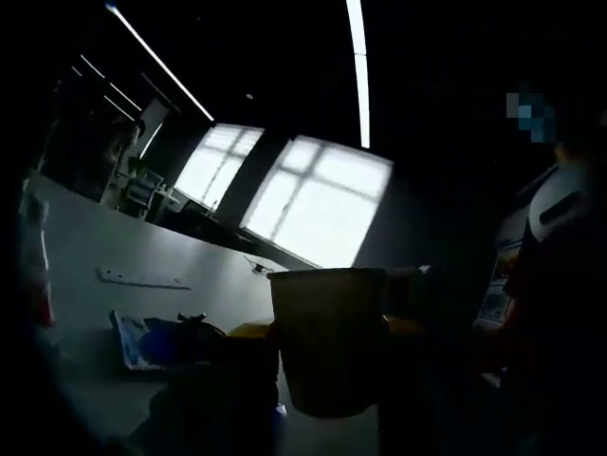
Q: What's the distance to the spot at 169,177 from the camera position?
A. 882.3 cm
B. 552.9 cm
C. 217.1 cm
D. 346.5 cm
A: D
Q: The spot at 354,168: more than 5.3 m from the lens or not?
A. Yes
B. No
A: B
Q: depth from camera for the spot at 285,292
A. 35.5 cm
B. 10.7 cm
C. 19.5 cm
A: B
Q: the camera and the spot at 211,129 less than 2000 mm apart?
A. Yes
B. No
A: B
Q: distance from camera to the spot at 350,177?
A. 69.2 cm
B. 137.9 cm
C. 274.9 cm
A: C
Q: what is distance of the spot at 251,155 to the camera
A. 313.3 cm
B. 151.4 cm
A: A
